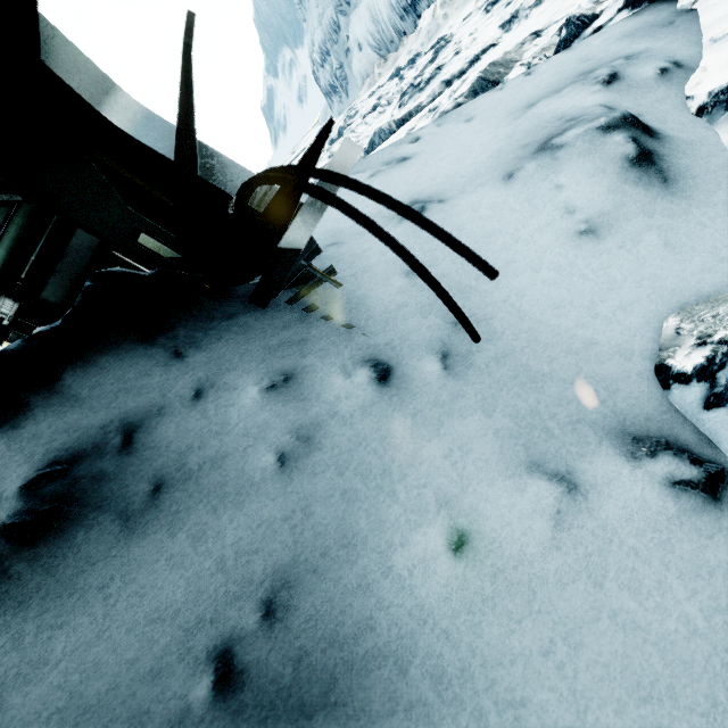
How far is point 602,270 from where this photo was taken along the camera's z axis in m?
1.34

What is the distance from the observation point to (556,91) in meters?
2.09

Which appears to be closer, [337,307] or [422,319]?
[422,319]

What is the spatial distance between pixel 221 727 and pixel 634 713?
0.81 metres

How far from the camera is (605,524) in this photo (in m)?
0.87

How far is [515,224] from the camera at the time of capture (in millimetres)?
1559

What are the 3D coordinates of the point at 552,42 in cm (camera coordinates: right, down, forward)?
(183, -312, 353)

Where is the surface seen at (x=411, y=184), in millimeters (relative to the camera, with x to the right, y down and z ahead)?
(269, -1020, 2072)

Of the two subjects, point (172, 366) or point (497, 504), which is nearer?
point (497, 504)

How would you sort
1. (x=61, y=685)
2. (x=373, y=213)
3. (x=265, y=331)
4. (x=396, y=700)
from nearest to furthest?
1. (x=396, y=700)
2. (x=61, y=685)
3. (x=265, y=331)
4. (x=373, y=213)

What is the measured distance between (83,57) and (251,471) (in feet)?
4.10

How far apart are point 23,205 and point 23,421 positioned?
433 centimetres

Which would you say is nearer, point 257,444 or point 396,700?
point 396,700

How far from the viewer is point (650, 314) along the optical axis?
3.96 feet

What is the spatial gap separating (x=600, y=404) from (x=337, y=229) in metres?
1.55

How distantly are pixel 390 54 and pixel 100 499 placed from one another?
19530mm

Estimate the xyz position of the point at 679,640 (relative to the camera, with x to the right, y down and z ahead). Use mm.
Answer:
(647, 567, 746)

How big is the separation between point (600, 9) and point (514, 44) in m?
1.86

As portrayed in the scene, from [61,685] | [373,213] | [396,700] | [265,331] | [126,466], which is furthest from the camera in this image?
[373,213]

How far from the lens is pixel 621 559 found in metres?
0.83

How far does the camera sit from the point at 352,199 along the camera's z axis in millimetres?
2215

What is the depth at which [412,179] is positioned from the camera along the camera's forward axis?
2104 mm

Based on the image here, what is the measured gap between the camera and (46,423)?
45.8 inches
